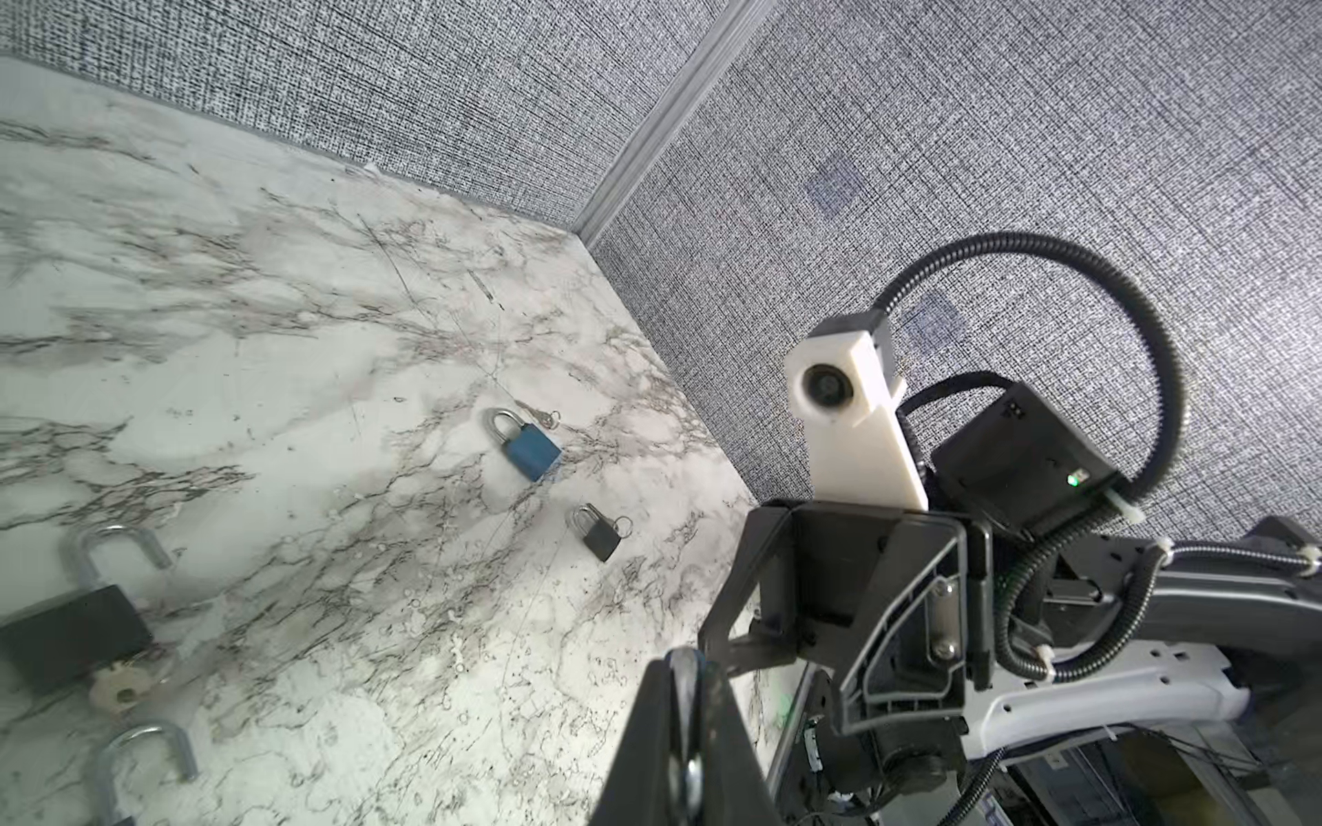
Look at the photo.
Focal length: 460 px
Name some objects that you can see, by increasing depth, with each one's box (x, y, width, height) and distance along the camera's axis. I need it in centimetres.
1. blue padlock: [492, 409, 69, 73], 41.5 cm
2. black padlock: [572, 504, 61, 58], 42.8 cm

